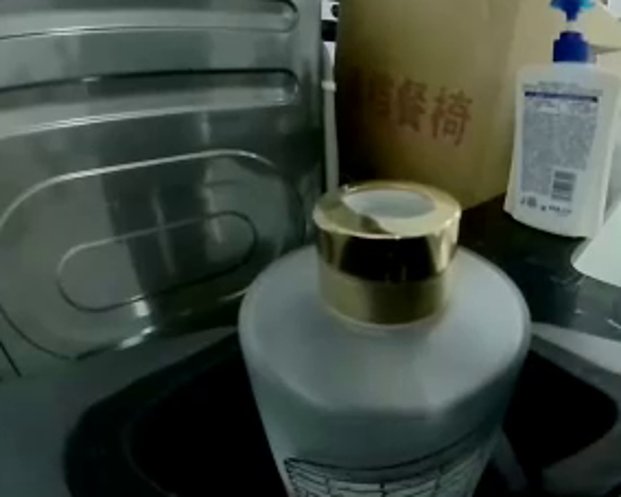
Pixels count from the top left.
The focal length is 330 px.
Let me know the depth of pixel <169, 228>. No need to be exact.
41 centimeters
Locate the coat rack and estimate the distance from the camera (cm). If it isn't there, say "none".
none
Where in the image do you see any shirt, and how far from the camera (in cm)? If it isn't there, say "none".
none
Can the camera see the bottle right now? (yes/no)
yes
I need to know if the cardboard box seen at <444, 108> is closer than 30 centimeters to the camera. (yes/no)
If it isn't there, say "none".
no
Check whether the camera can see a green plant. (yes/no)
no
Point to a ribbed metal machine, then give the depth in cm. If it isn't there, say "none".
<127, 51>, 29 centimeters
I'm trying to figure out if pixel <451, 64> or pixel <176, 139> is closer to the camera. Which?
pixel <176, 139>
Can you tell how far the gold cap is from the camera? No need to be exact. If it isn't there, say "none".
7 centimeters
